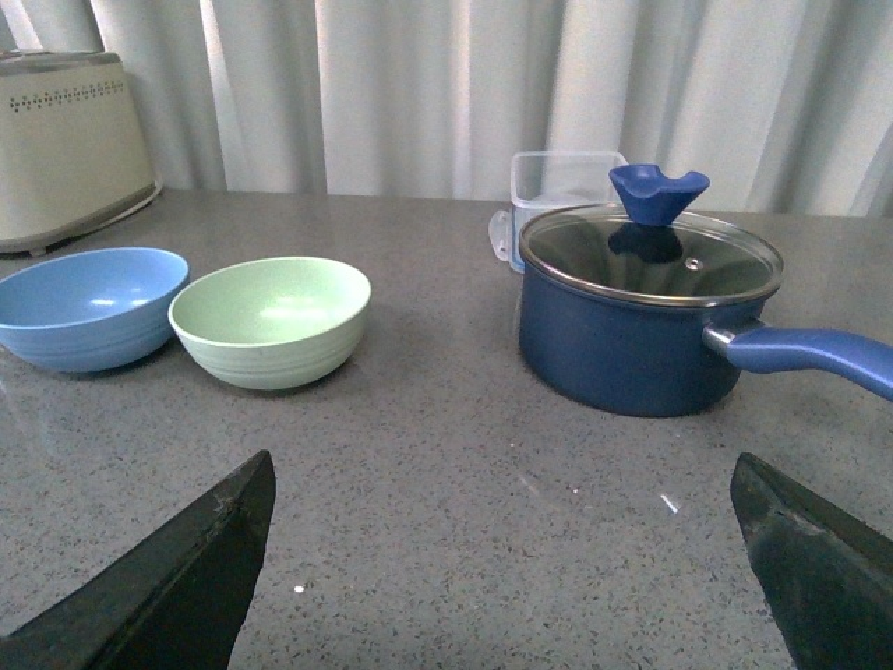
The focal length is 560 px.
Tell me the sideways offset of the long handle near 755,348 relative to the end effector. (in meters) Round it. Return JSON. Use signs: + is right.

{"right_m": 0.15}

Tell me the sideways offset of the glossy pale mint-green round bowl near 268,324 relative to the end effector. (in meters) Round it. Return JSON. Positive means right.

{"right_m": -0.15}

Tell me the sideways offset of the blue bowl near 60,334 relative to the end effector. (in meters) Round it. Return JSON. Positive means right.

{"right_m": -0.25}

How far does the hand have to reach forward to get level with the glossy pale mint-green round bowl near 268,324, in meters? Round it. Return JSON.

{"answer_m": 0.31}

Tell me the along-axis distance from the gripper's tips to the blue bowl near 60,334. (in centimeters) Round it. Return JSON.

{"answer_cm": 22}

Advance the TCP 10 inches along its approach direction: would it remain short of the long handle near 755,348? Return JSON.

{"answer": false}

